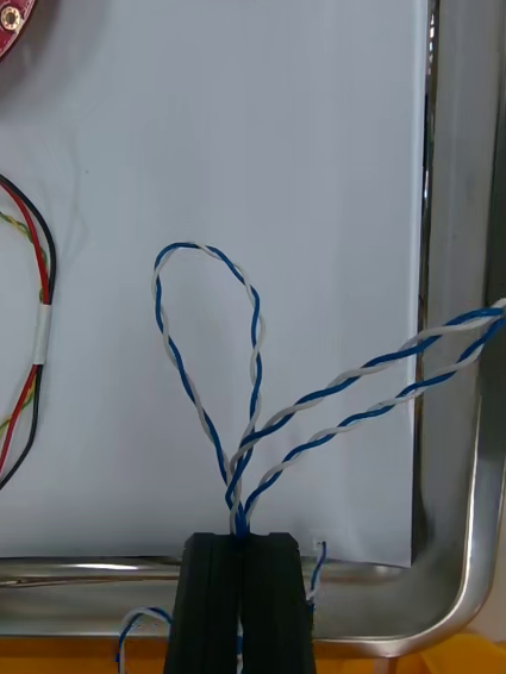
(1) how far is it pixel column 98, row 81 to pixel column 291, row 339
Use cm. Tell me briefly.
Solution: approx 10.8cm
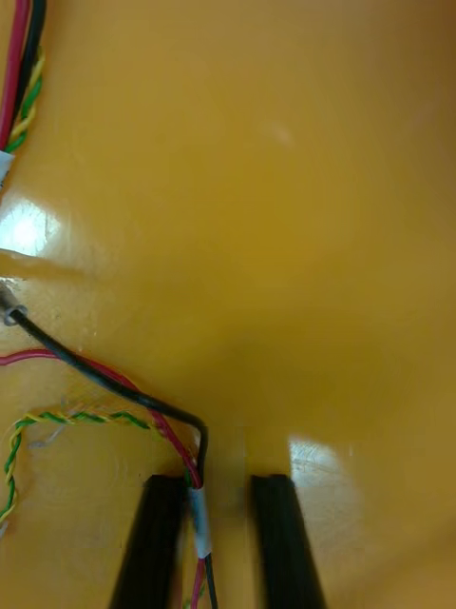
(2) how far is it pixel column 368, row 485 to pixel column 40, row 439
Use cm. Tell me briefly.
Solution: approx 8.6cm
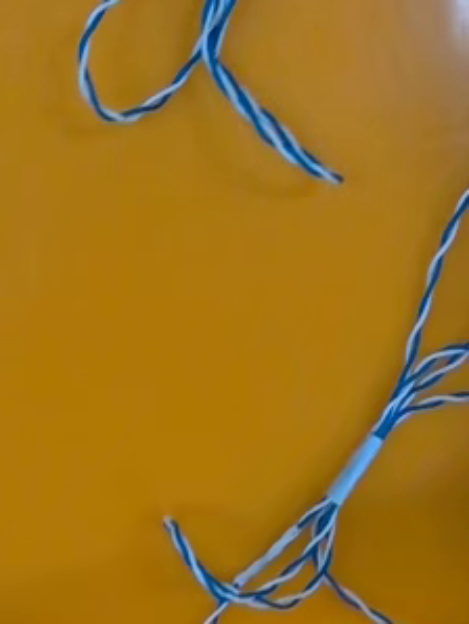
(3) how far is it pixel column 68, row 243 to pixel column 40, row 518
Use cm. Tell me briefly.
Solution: approx 6.9cm
